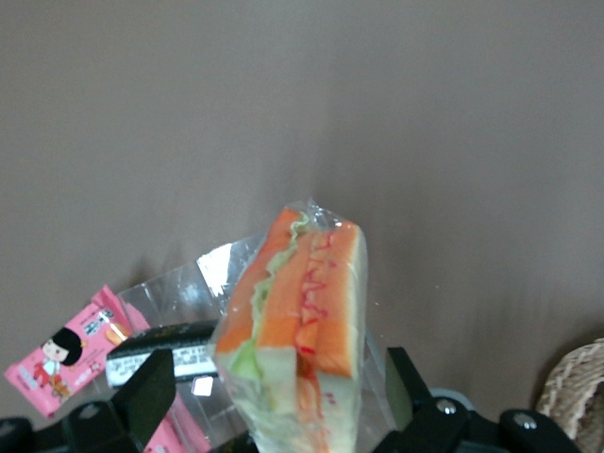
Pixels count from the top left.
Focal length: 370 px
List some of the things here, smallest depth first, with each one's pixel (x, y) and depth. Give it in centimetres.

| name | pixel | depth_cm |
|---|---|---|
| wrapped hot dog sandwich | [290, 339] | 11.8 |
| pink snack packet | [69, 360] | 30.5 |
| woven basket | [572, 395] | 33.0 |
| clear plastic container | [200, 289] | 36.8 |

